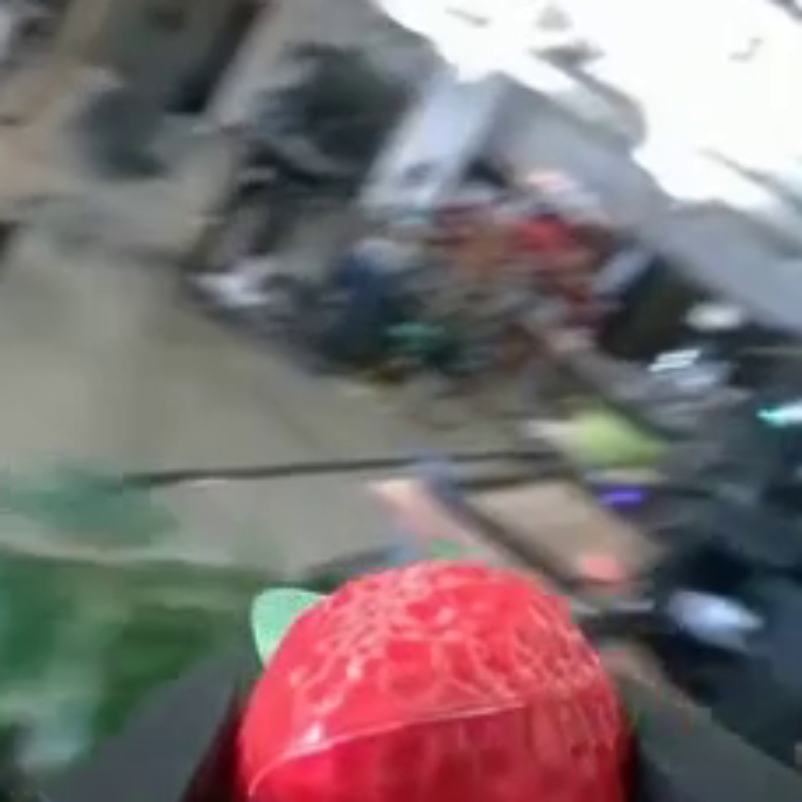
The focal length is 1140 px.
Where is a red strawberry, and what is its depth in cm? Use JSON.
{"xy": [432, 775], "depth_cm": 7.9}
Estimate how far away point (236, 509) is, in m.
3.81
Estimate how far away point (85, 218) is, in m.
5.55
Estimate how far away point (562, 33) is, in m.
4.75
